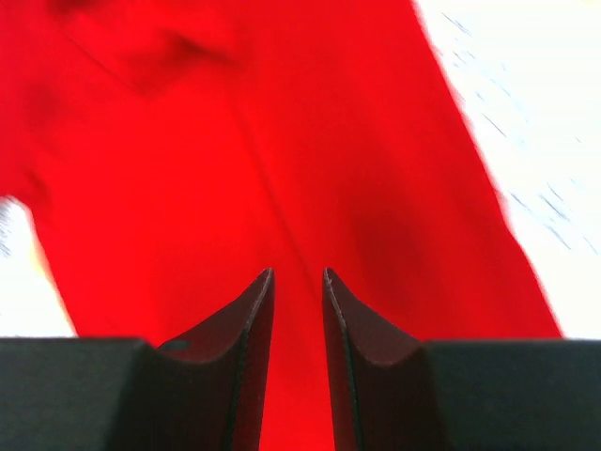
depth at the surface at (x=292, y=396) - 26 cm
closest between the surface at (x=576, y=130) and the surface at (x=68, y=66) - The surface at (x=576, y=130)
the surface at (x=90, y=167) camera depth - 27 cm
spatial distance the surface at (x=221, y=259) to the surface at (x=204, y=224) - 3 cm
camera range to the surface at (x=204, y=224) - 26 cm
